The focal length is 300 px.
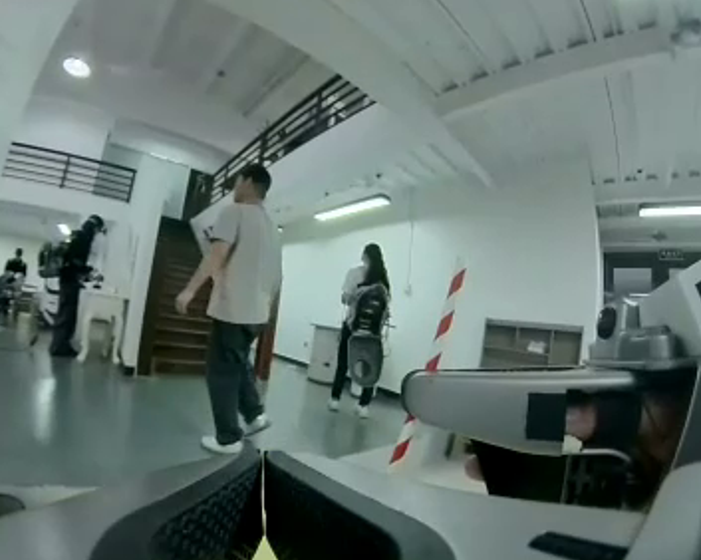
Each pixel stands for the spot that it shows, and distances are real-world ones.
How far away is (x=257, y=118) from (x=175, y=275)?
4391mm

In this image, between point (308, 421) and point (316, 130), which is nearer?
point (308, 421)

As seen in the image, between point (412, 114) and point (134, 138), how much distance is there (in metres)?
7.07

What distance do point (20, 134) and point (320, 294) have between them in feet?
22.93

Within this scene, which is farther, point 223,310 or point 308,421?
point 308,421

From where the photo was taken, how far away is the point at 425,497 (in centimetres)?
7.6

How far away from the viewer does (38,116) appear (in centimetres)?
369.0

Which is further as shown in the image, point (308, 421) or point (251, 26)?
point (251, 26)

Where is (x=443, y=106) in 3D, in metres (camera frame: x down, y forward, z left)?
(-1.314, 2.212, -0.763)

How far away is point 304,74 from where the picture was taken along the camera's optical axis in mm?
5073

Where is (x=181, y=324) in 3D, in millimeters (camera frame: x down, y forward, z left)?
(548, 3253, 2049)

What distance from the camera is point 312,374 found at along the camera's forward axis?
11.459ft

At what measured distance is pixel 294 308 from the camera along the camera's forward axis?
479.4cm

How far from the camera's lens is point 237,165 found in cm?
527.4

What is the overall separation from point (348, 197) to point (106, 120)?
5.96m

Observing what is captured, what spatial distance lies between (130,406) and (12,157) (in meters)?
6.35

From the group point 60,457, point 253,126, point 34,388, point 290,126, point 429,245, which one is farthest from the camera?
point 253,126

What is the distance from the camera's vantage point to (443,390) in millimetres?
142

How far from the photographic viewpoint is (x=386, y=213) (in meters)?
4.06

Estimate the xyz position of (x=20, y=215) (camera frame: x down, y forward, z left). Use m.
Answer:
(-1.484, 3.616, 6.354)

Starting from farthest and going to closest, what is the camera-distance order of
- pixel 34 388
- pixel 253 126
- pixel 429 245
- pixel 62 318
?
pixel 253 126, pixel 429 245, pixel 62 318, pixel 34 388

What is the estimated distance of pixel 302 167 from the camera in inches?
134.76

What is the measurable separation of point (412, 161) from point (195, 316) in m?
3.25
